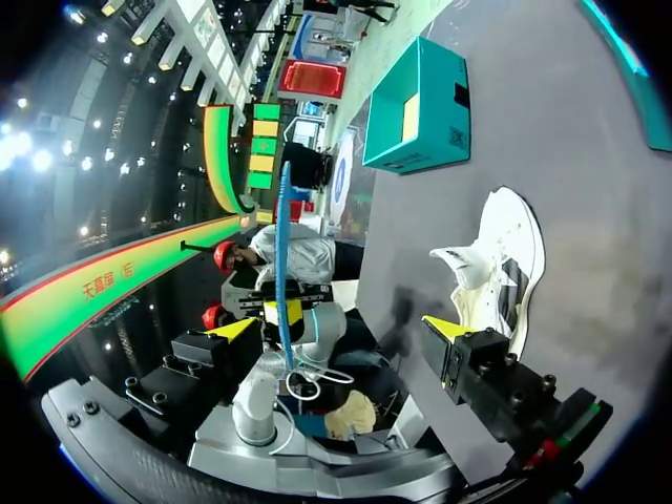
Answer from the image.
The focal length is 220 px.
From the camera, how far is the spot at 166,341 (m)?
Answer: 4.59
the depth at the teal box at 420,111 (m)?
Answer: 0.36
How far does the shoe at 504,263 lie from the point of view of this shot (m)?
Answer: 0.24
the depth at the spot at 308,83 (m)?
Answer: 5.92
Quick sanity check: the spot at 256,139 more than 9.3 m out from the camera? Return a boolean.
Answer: False
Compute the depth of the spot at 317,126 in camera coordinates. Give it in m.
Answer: 6.87
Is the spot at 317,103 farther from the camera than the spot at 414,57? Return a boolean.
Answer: True
